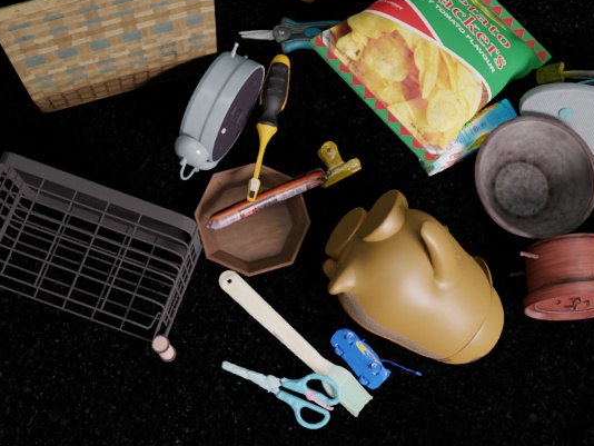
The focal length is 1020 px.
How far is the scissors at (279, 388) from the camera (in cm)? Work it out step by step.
Opposite edges: (225, 361), (319, 429)
Physical size across the line of sight: about 12.7 cm
Apparent size = sqrt((319 - 225)^2 + (429 - 361)^2) = 116 px
Depth = focal length * physical size / apparent size = 1020 * 12.7 / 116 = 111.7 cm
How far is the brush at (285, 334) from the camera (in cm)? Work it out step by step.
Opposite edges: (224, 271), (364, 408)
Physical size across the line of sight: about 21.8 cm
Apparent size = sqrt((364 - 224)^2 + (408 - 271)^2) = 196 px
Depth = focal length * physical size / apparent size = 1020 * 21.8 / 196 = 113.4 cm
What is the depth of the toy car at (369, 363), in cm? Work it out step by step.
Opposite edges: (341, 328), (419, 376)
Physical size across the line of sight: about 10.2 cm
Apparent size = sqrt((419 - 341)^2 + (376 - 328)^2) = 92 px
Depth = focal length * physical size / apparent size = 1020 * 10.2 / 92 = 113.1 cm
